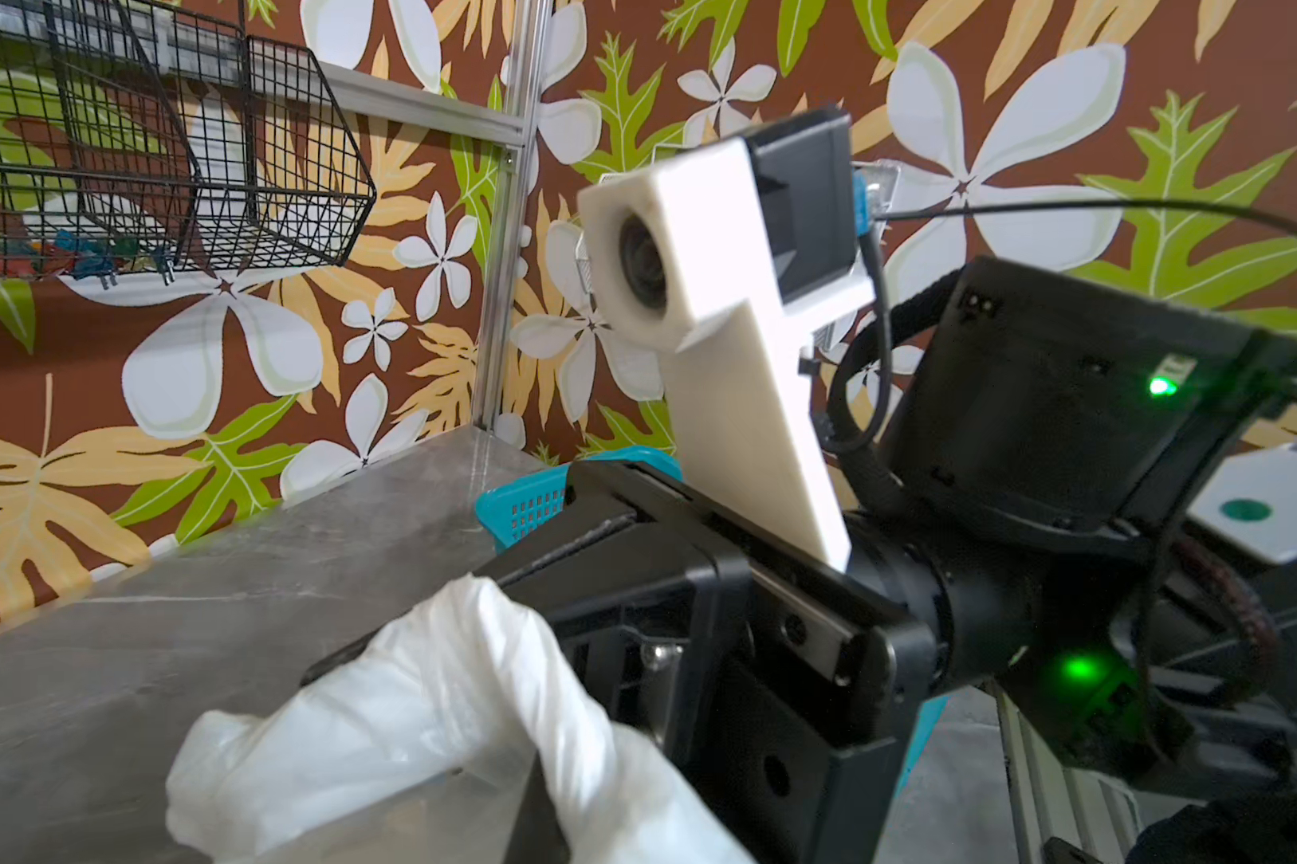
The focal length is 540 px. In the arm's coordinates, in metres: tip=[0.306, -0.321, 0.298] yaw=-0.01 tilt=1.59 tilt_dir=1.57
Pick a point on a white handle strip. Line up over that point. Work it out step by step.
White handle strip: at (438, 728)
Going straight down, the gripper lands: below the image
Offset right in the image ≈ -0.024 m
Offset up in the image ≈ 0.001 m
Image right, in the arm's axes = (cos(yaw), sin(yaw)) = (cos(-0.01), sin(-0.01)) = (1.000, -0.010)
Image up, in the arm's axes = (-sin(yaw), cos(yaw)) = (0.010, 1.000)
Move = offset right × image right + offset up × image up = -0.024 × (1.000, -0.010) + 0.001 × (0.010, 1.000) = (-0.024, 0.001) m
Goal = tip + move = (0.306, -0.321) + (-0.024, 0.001) = (0.282, -0.320) m
Length of the move = √((-0.024)² + 0.001²) = 0.024 m
Already lined up (within 0.02 m)? 0.024 ≥ 0.02, so no
